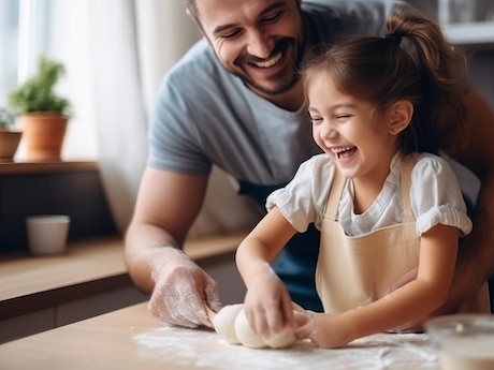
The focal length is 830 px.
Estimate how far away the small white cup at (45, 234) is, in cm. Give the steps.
Opposite edges: (26, 226), (69, 226)
True size ~ 10.6 cm
Apparent size = 69 - 26 = 43 px
Depth = focal length * true size / apparent size = 830 * 10.6 / 43 = 204.6 cm
